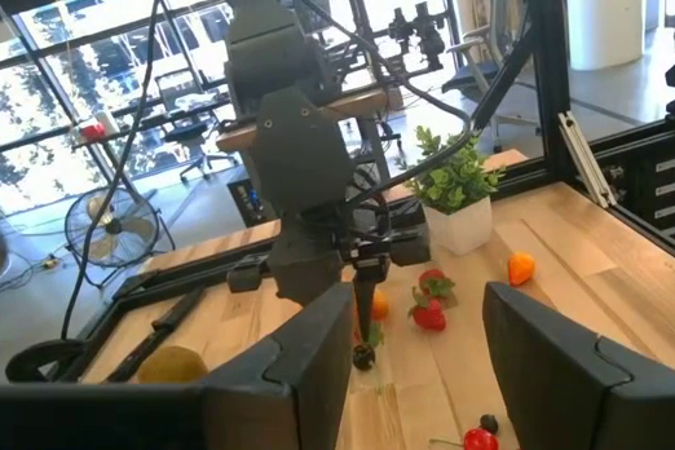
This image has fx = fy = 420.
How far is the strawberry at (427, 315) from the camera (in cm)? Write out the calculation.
Actual span: about 3.2 cm
Endpoints: (425, 329), (430, 298)
Span in pixels = sqrt((430 - 425)^2 + (329 - 298)^2) = 31 px
Distance = focal length * actual span / span in pixels = 420 * 3.2 / 31 = 43.4 cm
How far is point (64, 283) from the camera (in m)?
3.122
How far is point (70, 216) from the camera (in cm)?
290.5
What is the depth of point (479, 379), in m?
0.370
